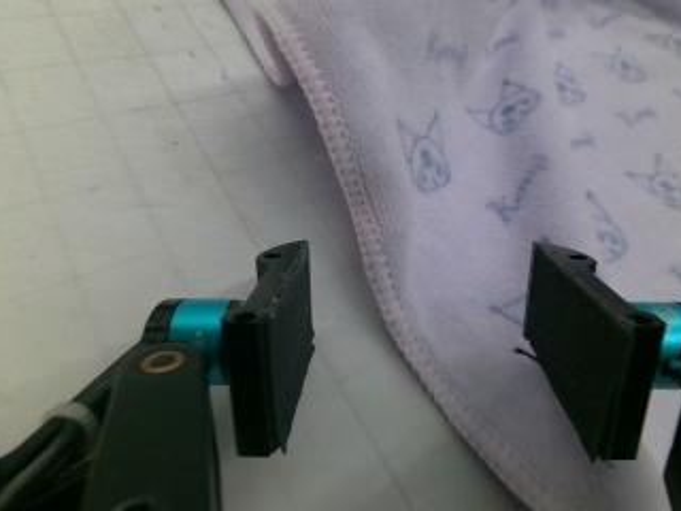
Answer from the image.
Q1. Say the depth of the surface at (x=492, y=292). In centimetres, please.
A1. That's 10.8 cm.

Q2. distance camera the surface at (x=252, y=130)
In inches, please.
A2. About 5.6 in.

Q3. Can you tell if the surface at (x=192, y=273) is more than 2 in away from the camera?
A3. yes

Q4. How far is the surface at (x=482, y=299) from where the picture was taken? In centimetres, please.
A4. 10.6 cm from the camera.

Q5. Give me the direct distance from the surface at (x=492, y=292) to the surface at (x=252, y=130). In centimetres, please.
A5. Around 8.6 cm, point to point.

